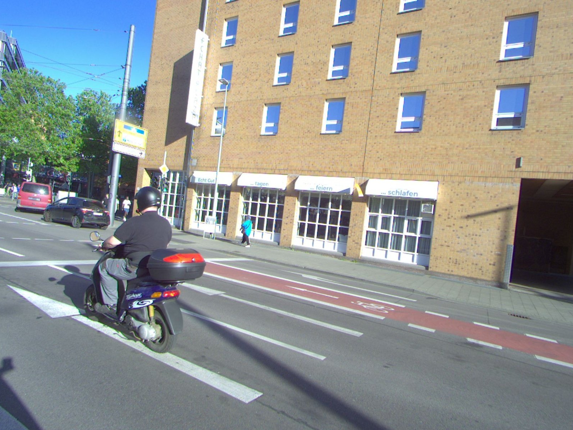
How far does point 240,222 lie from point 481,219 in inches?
498

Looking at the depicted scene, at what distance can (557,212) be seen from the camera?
82.0ft

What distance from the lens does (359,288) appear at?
10676 mm

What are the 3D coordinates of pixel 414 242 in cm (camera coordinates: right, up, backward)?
(589, -121, -1645)

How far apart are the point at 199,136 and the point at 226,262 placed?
42.4ft

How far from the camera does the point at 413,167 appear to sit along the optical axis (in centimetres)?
1637

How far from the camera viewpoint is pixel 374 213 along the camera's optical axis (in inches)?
683

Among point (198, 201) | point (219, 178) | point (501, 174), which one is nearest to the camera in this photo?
point (501, 174)

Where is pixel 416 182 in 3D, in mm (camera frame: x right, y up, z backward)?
(5861, 1400, -16181)

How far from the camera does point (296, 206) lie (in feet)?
63.3

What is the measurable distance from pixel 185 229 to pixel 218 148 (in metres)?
19.2

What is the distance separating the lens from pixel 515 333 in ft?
24.5

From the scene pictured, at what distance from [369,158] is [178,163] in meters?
13.3

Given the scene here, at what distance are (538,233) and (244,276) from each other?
27.0m

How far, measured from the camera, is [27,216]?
20.7m

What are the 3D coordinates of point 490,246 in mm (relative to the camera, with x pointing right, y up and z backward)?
(8313, -1253, -14613)

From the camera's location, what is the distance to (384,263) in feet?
54.6

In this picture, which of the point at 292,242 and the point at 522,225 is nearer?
the point at 292,242

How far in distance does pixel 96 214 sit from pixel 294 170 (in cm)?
1050

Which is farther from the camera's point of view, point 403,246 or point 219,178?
point 219,178

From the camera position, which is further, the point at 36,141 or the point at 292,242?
the point at 36,141

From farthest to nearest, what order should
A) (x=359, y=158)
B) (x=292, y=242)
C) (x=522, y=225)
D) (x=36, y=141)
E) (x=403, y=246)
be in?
(x=36, y=141) > (x=522, y=225) > (x=292, y=242) > (x=359, y=158) > (x=403, y=246)

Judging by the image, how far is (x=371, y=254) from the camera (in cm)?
1725
